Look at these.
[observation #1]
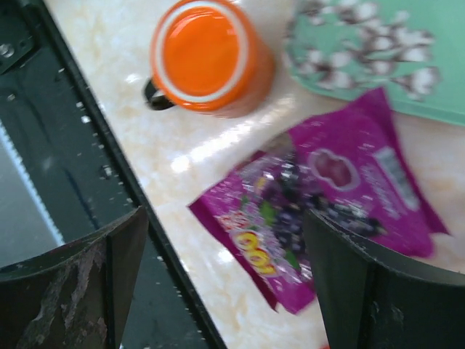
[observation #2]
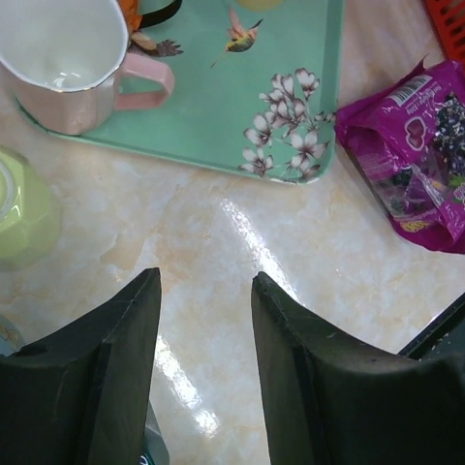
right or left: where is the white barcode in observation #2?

Right.

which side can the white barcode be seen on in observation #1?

Right.

